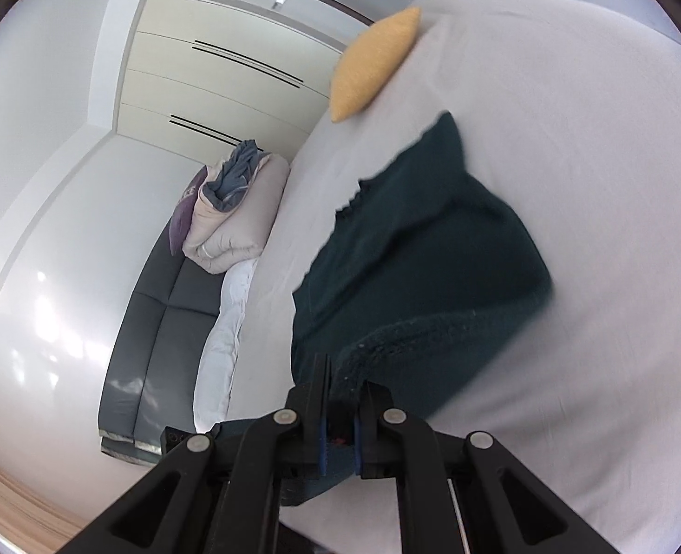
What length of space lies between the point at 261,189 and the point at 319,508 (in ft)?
4.301

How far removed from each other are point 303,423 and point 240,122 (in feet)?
7.314

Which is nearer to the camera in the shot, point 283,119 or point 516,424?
point 516,424

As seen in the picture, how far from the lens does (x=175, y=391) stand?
1211mm

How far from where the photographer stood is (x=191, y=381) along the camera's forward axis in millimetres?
1271

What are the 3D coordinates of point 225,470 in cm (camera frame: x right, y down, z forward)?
(-3.1, 5.2, 5.9)

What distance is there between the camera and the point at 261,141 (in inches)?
76.77

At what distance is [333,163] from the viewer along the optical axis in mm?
779

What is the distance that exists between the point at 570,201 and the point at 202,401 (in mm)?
1312

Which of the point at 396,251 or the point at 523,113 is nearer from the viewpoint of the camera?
the point at 523,113

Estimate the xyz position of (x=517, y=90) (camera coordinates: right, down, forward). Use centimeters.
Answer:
(20.6, -21.8, 22.9)

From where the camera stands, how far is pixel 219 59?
4.467 ft

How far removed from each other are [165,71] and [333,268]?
214.0cm

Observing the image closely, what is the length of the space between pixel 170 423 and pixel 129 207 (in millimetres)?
1520

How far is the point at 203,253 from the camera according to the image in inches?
56.95

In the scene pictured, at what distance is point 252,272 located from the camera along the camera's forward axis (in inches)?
52.12

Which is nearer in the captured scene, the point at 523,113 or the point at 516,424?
the point at 516,424

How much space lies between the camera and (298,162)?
134.2 cm

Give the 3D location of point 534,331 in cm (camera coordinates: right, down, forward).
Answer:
(13.8, 3.8, 16.5)

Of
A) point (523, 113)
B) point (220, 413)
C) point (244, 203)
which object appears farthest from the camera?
point (244, 203)

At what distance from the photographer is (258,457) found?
2.33 inches

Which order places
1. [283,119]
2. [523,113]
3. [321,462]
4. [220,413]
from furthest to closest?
[283,119] > [220,413] > [523,113] > [321,462]

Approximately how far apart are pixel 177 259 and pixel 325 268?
143.9 cm
